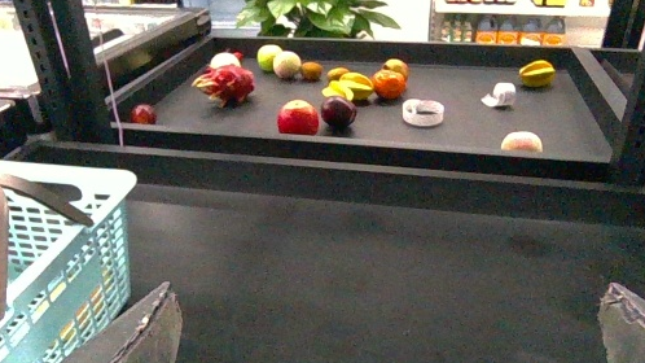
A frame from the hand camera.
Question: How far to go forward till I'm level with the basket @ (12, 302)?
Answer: About 9.5 inches along the axis.

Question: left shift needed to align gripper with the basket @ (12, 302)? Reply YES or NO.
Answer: YES

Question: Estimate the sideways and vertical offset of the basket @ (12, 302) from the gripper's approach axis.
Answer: The gripper should go 10.9 inches to the left and 9.1 inches down.

